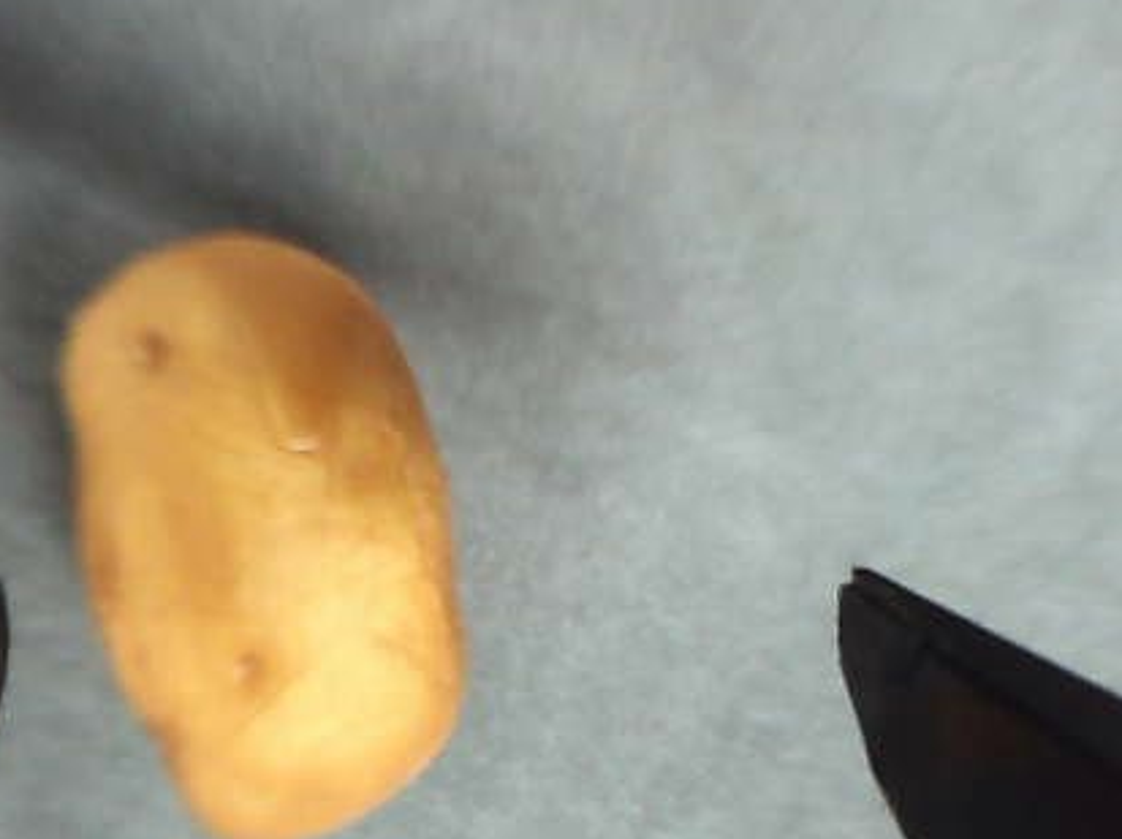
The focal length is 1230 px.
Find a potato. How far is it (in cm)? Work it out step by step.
Position in the image: (267, 528)
Edge pixels: (184, 243), (349, 820)
Apparent size = √((349 − 184)² + (820 − 243)²) = 600 px
Real size ≈ 9.1 cm
Depth = focal length × real size ÷ apparent size = 1230 × 9.1 ÷ 600 = 18.7 cm
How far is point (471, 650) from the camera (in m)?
0.226
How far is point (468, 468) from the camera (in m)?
0.225
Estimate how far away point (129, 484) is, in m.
0.176
